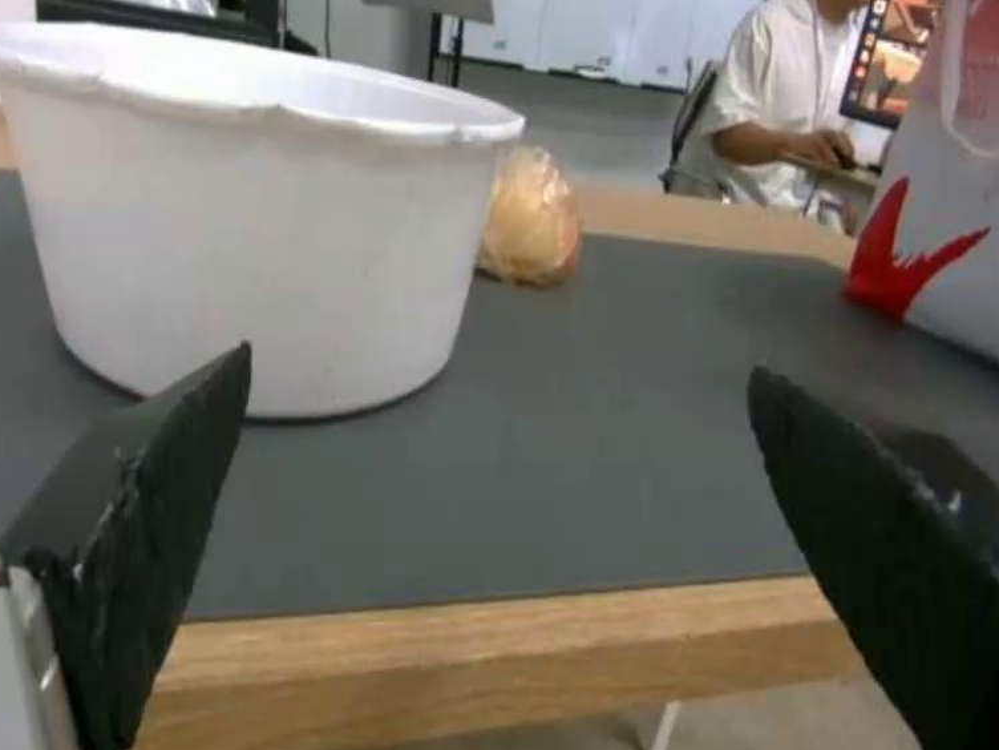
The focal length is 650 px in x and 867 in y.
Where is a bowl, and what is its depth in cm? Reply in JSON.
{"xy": [250, 225], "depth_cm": 24.0}
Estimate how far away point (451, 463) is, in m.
0.286
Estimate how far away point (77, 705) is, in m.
0.080
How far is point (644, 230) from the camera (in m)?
0.740
